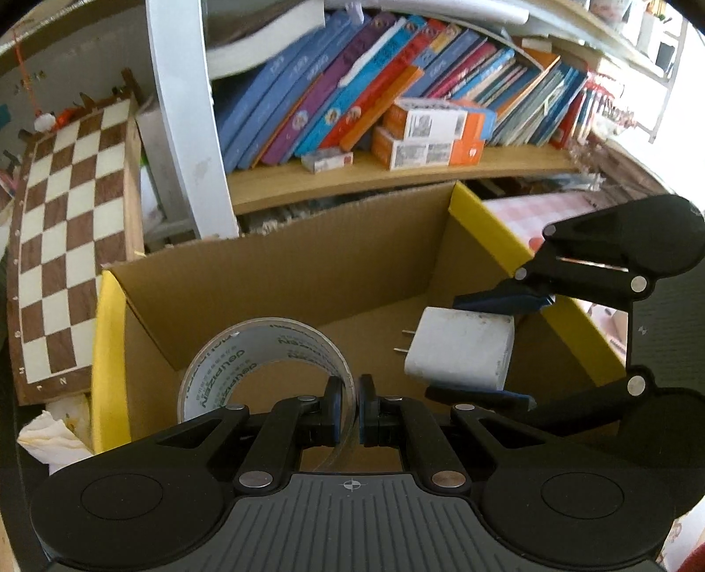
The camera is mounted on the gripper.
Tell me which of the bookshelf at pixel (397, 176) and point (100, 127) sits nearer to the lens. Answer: point (100, 127)
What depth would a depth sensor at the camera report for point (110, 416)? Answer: 10.5 centimeters
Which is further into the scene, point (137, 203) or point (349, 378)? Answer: point (137, 203)
